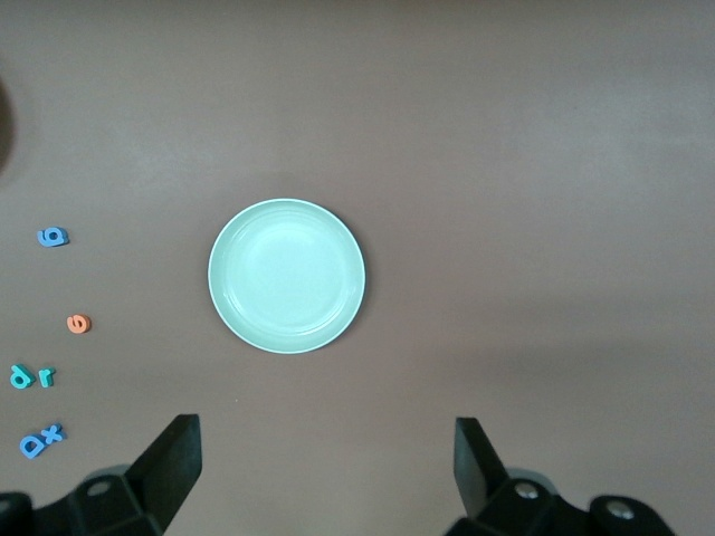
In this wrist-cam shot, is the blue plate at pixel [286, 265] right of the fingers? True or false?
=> false
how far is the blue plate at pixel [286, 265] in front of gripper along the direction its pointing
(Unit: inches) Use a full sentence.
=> Along the gripper's pointing direction, the blue plate at pixel [286, 265] lies ahead of the fingertips by 16.0 inches.
